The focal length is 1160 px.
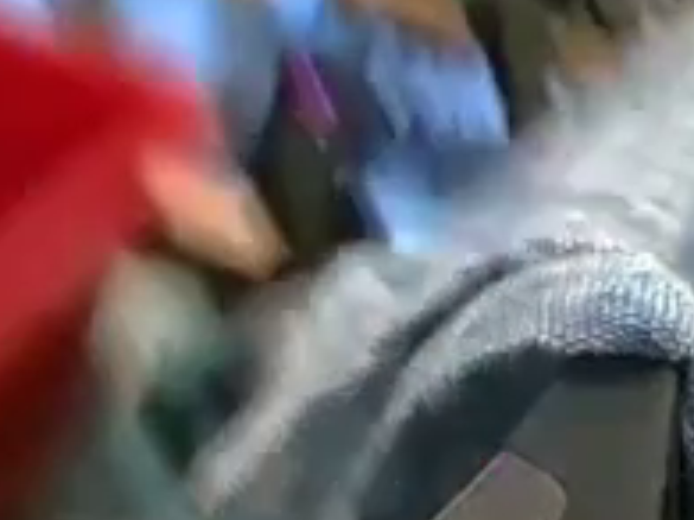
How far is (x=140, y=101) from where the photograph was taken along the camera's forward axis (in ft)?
2.407

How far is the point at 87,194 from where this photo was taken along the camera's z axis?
23.82 inches

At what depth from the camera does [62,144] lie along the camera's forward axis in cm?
75.3

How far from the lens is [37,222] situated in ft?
1.879
